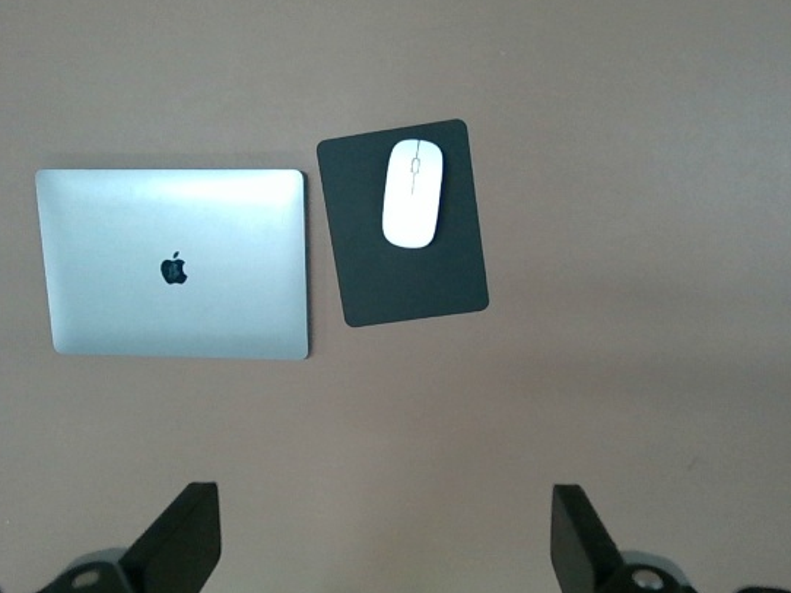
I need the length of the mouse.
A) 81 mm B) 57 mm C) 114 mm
C) 114 mm
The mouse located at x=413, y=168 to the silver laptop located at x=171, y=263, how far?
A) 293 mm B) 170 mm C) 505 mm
A) 293 mm
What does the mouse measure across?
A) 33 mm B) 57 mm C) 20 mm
B) 57 mm
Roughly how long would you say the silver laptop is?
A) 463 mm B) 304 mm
B) 304 mm
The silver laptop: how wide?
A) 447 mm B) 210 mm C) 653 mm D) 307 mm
B) 210 mm
